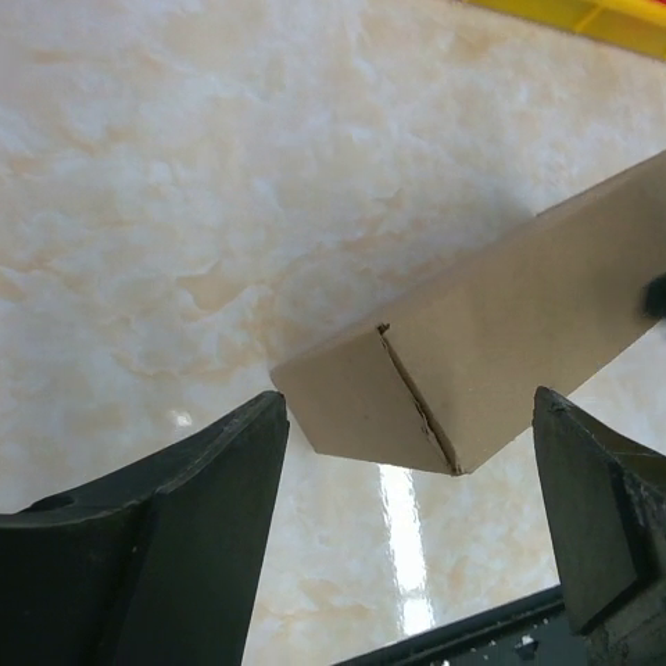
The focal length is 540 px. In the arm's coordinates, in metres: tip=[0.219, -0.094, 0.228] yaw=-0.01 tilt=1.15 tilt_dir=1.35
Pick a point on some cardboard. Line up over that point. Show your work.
Cardboard: at (426, 387)
Going straight down, the gripper lands at: (266, 437)
Gap right in the image ≈ 0.022 m
Gap up in the image ≈ 0.009 m
Image right, in the arm's axes = (cos(yaw), sin(yaw)) = (cos(-0.01), sin(-0.01)) = (1.000, -0.010)
Image up, in the arm's axes = (-sin(yaw), cos(yaw)) = (0.010, 1.000)
Move = gap right * image right + gap up * image up = 0.022 * (1.000, -0.010) + 0.009 * (0.010, 1.000) = (0.022, 0.009) m
Target = tip + move = (0.219, -0.094) + (0.022, 0.009) = (0.241, -0.085) m
Distance to move = sqrt(0.022^2 + 0.009^2) = 0.024 m
Lined up to begin with (within 0.02 m)? 0.024 >= 0.02, so no
